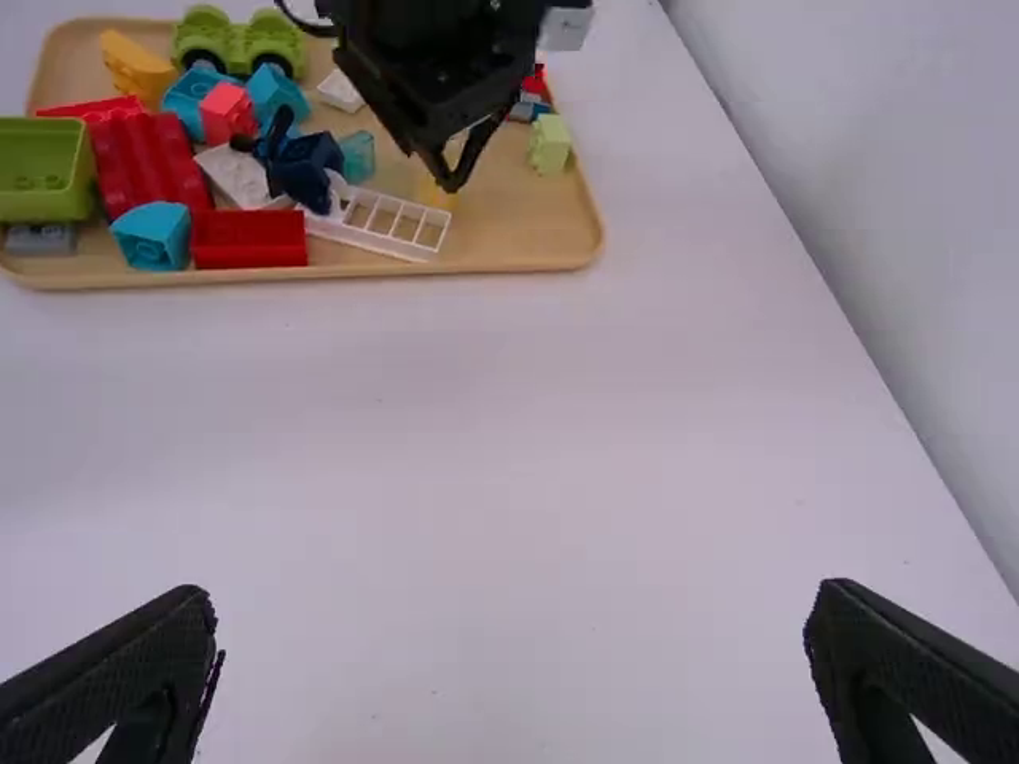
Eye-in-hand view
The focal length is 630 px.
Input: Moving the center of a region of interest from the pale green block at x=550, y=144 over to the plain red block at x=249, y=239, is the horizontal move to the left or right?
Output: Left
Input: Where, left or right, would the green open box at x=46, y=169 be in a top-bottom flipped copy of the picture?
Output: Left
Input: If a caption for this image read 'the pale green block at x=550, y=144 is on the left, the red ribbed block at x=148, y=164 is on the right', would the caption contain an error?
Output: Yes
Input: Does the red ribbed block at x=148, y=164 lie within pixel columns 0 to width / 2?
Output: Yes
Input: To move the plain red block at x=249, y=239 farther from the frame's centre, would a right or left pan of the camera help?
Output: Right
